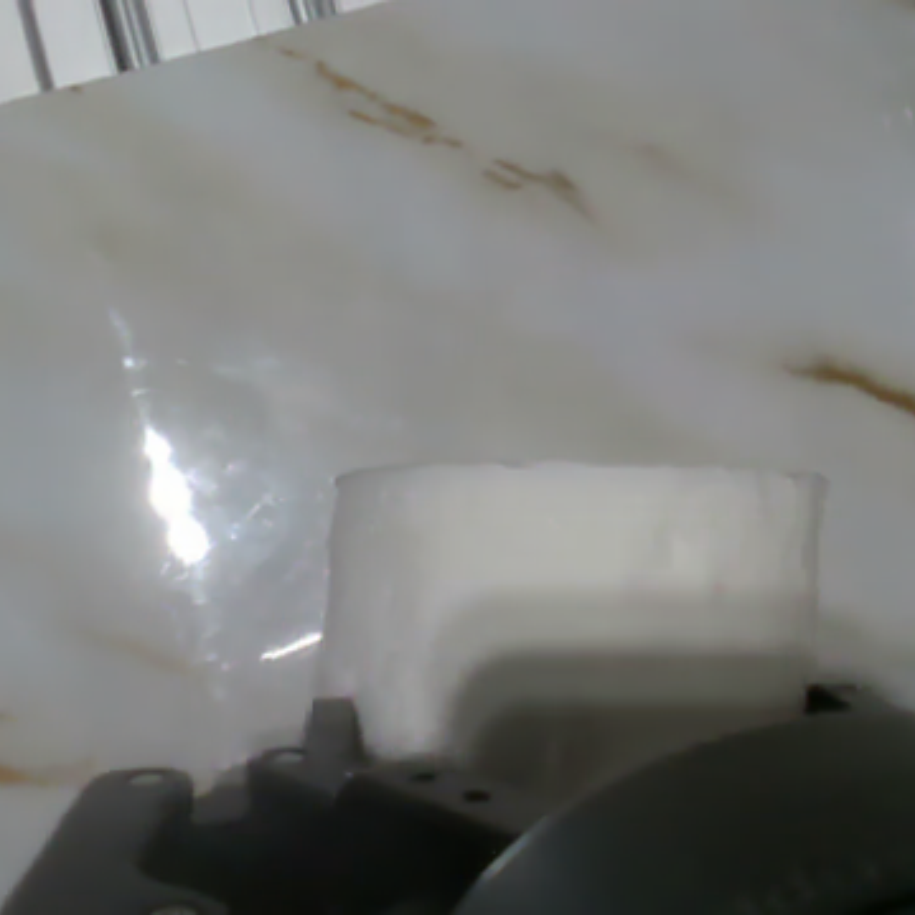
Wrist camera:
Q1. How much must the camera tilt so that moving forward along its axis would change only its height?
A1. Approx. 8 degrees.

